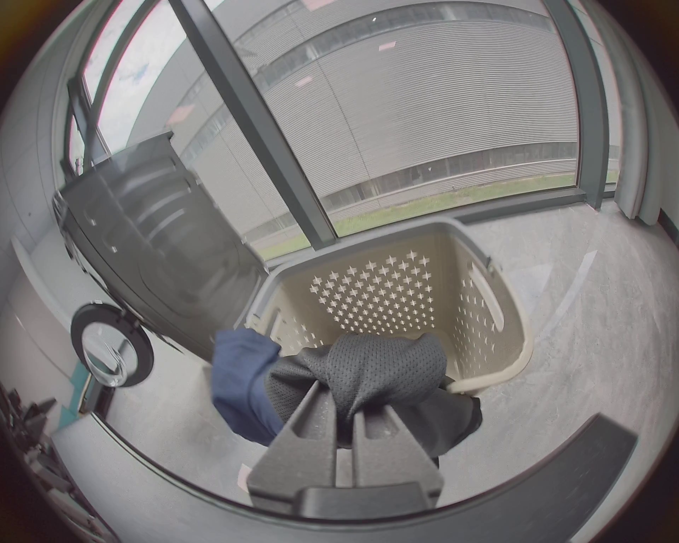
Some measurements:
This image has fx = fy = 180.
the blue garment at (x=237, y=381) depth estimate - 189 mm
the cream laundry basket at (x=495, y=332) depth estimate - 182 mm
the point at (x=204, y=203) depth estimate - 473 mm
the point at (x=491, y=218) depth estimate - 694 mm
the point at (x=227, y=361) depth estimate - 212 mm
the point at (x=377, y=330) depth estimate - 506 mm
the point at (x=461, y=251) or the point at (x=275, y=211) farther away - The point at (x=275, y=211)
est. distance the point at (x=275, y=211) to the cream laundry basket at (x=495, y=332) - 1040 mm
